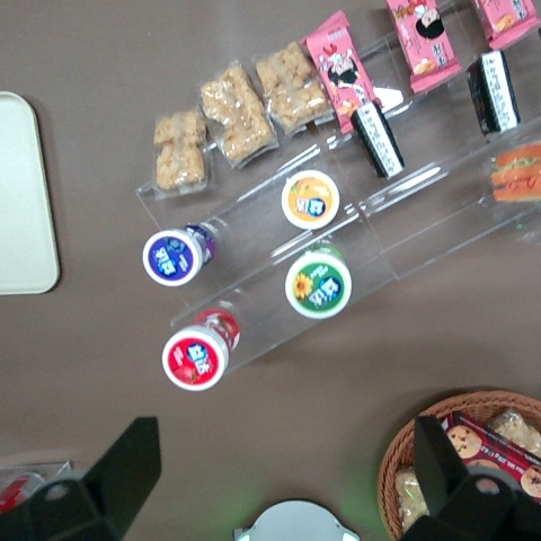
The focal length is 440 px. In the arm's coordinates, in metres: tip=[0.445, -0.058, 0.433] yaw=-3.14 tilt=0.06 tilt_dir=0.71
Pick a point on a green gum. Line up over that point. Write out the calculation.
Green gum: at (320, 282)
Spot straight below the gripper: (320, 292)
Gap right in the picture ~ 0.001 m
Gap up in the picture ~ 0.008 m
Picture right, in the arm's axes = (cos(yaw), sin(yaw)) = (cos(-3.14), sin(-3.14)) = (-1.000, -0.002)
Picture up, in the arm's axes = (-sin(yaw), cos(yaw)) = (0.002, -1.000)
Move = gap right * picture right + gap up * picture up = 0.001 * (-1.000, -0.002) + 0.008 * (0.002, -1.000) = (-0.001, -0.008) m
New position = tip + move = (0.445, -0.058) + (-0.001, -0.008) = (0.444, -0.066) m
Length of the move = sqrt((-0.001)**2 + (-0.008)**2) = 0.008 m
Lined up before moving (within 0.02 m)? 0.008 < 0.02, so yes
